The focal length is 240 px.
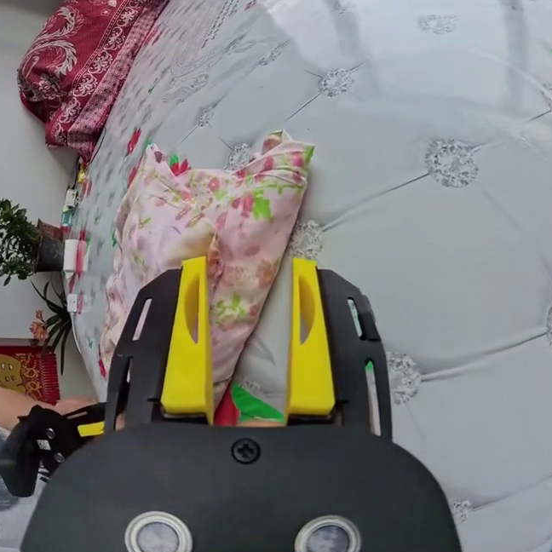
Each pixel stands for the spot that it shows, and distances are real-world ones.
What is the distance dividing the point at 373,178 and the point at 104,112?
46.46 inches

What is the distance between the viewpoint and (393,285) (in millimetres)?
135

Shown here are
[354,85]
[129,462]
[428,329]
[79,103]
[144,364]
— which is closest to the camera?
[129,462]

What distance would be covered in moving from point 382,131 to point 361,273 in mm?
98

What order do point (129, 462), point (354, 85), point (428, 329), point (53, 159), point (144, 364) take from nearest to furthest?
1. point (129, 462)
2. point (144, 364)
3. point (428, 329)
4. point (354, 85)
5. point (53, 159)

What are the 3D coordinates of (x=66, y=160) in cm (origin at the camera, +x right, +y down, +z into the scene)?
(-124.6, -70.7, 97.1)

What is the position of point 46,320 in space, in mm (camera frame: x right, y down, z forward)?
(-1399, 301, 1011)

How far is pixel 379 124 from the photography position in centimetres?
14.0

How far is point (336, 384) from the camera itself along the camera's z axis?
0.223 ft

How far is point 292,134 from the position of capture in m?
0.181

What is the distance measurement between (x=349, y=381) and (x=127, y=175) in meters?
0.553

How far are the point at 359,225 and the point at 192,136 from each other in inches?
10.17

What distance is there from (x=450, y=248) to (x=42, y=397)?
2.626 metres

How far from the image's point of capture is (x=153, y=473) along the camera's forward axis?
37 millimetres

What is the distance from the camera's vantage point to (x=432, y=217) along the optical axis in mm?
123

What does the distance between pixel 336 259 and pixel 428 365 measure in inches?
3.44

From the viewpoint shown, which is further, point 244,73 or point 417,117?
point 244,73

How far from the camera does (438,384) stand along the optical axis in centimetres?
11.3

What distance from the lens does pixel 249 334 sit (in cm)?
18.1

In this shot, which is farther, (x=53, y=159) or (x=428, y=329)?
(x=53, y=159)

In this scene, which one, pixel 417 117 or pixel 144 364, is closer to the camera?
pixel 144 364

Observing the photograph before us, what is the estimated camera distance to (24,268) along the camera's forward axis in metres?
0.660

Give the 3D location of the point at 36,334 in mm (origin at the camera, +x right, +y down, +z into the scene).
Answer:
(-1393, 373, 916)
